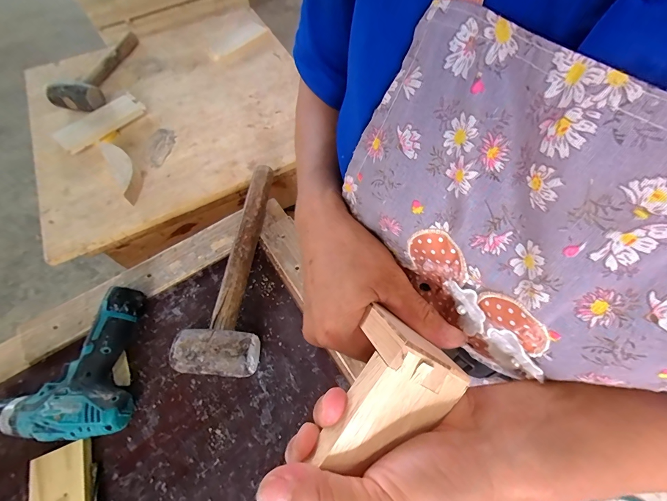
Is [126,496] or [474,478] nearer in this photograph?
[474,478]

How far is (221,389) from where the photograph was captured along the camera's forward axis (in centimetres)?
42.7

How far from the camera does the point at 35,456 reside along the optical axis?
1.275 feet

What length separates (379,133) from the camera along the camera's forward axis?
0.616ft

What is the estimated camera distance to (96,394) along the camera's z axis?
0.387 metres

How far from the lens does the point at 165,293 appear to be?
0.493m

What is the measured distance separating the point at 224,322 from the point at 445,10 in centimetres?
40.0

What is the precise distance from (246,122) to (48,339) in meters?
0.531

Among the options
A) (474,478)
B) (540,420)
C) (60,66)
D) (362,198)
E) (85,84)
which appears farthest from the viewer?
(60,66)

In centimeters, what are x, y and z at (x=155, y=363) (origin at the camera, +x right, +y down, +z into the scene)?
(-25.0, 15.7, 44.5)

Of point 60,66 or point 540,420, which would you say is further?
point 60,66

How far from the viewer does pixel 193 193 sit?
626mm

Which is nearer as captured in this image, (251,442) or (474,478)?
(474,478)

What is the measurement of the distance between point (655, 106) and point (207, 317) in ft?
1.621

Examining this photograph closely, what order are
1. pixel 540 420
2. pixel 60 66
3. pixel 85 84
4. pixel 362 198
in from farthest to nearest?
pixel 60 66 > pixel 85 84 > pixel 362 198 > pixel 540 420

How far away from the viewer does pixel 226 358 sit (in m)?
0.391

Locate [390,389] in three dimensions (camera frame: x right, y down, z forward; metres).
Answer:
(0.027, 0.066, 0.152)

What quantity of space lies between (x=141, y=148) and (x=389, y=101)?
0.675 metres

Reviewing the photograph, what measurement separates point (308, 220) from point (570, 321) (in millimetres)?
162

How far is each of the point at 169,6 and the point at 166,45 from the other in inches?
16.33

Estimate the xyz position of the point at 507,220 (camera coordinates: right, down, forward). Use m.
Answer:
(0.087, -0.015, 0.159)

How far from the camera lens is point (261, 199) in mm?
529

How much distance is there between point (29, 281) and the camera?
1.261 metres
